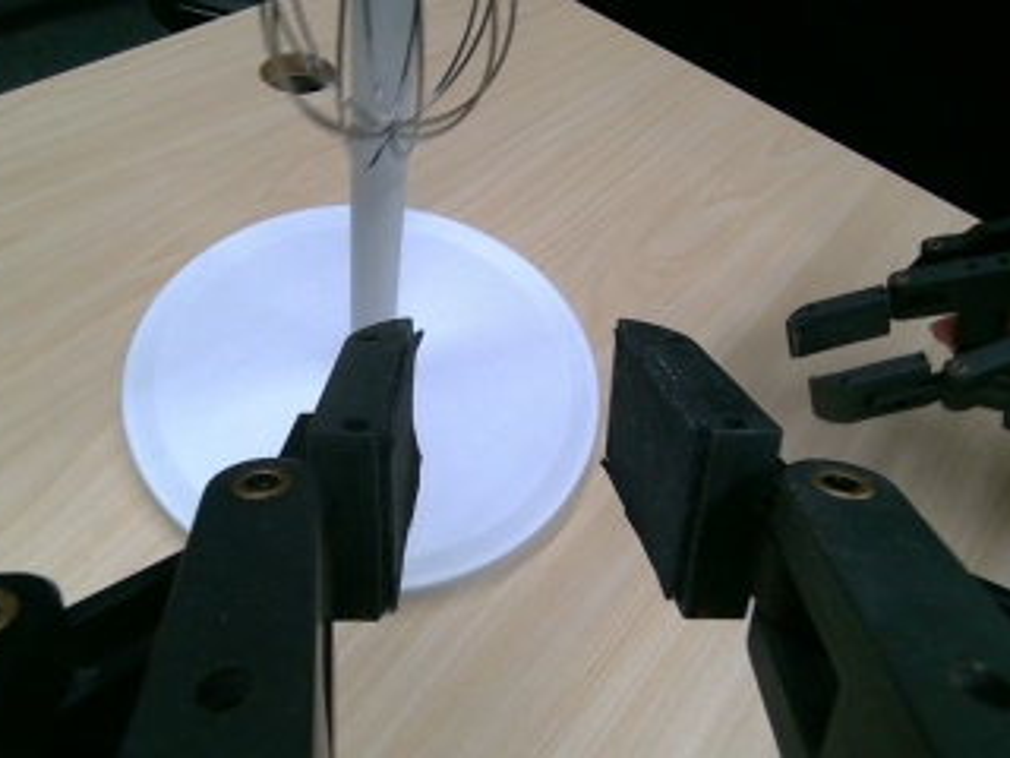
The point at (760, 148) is 0.0 centimeters above the tabletop.
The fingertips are 16.7 centimeters off the tabletop.
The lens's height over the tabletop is 26.2 centimeters.
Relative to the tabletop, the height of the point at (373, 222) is 9.8 centimeters.
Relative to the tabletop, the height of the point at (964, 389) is 9.1 centimeters.
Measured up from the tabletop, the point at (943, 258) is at 9.1 centimeters.
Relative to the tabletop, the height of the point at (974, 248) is 9.8 centimeters.
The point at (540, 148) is 0.0 centimeters above the tabletop.
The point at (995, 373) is 9.9 centimeters above the tabletop.
